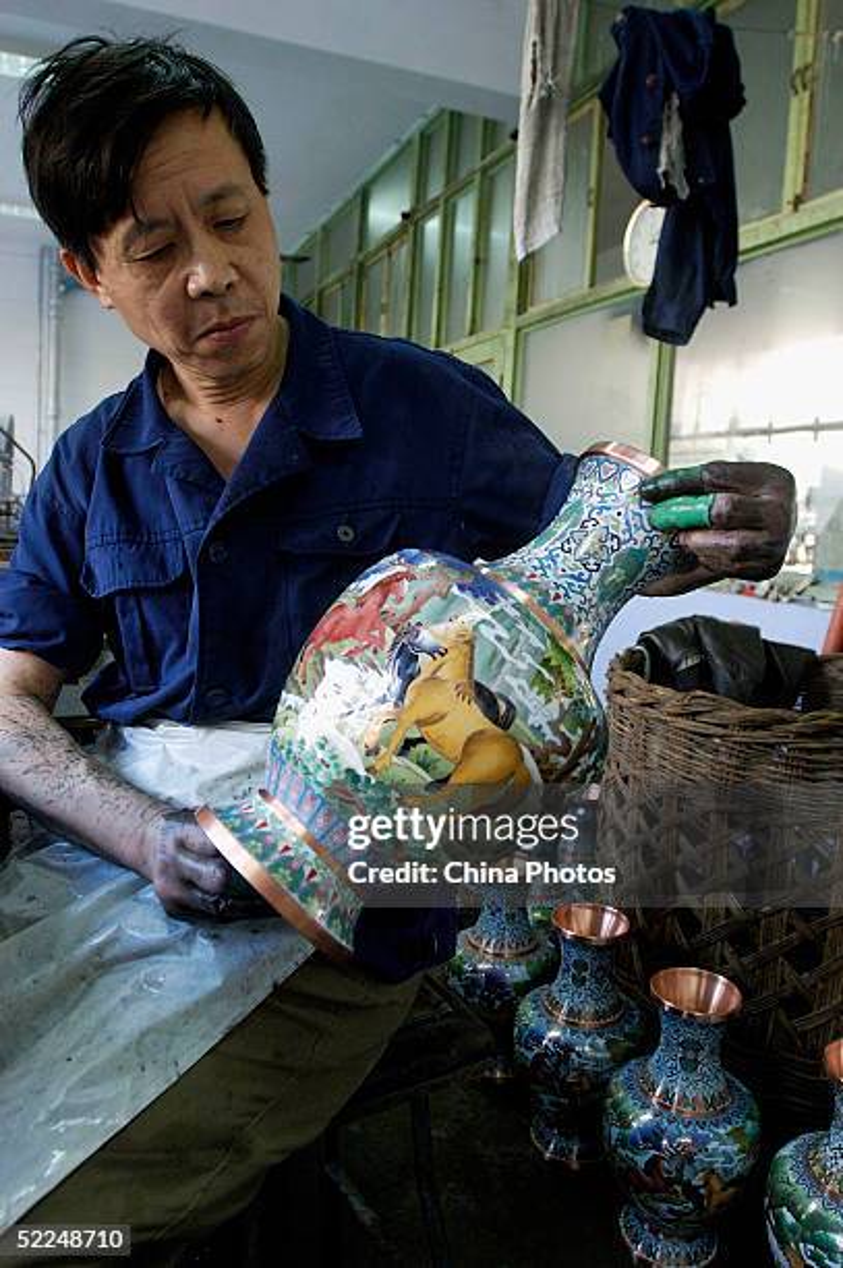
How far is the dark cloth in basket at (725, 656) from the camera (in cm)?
136.1
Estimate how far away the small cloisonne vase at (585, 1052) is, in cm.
136.3
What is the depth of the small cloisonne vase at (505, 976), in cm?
156.9
